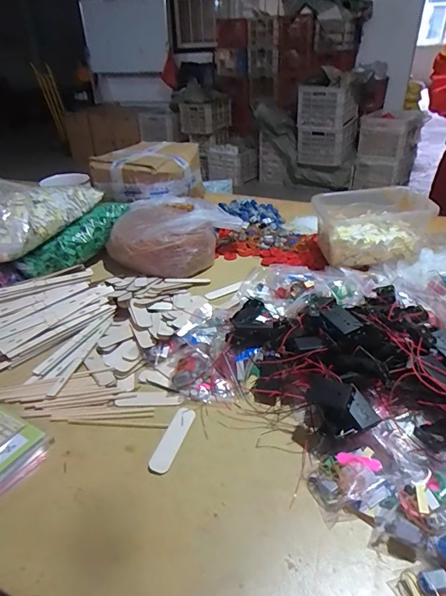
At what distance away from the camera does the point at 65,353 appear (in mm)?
687

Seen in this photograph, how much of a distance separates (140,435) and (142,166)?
2.552ft

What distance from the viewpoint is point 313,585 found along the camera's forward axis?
0.388 meters

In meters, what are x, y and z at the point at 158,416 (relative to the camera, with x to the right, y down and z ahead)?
(-0.092, 0.170, 0.568)

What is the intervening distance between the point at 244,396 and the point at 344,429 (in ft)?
0.530

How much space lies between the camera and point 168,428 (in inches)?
21.66

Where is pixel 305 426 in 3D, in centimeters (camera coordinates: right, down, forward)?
(11.4, 17.6, 54.7)

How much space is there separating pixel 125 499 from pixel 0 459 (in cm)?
17.6

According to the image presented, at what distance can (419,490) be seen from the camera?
417 millimetres

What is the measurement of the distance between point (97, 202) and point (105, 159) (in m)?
0.220

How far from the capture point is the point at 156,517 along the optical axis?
17.74 inches

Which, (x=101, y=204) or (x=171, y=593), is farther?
(x=101, y=204)

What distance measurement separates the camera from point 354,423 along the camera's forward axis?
481mm

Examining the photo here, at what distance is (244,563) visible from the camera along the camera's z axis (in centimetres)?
40.7

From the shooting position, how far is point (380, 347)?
553mm

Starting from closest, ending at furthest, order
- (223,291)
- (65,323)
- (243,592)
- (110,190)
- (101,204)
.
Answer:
(243,592) < (65,323) < (223,291) < (101,204) < (110,190)

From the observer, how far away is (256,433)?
0.539 m

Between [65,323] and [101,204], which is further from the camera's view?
[101,204]

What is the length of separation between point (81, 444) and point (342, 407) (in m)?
0.346

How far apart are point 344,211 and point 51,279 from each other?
0.663 meters

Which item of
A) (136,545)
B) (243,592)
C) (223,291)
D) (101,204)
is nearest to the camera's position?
(243,592)

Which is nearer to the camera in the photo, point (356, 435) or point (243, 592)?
point (243, 592)

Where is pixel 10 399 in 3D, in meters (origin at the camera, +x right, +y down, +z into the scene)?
(-0.322, 0.154, 0.603)
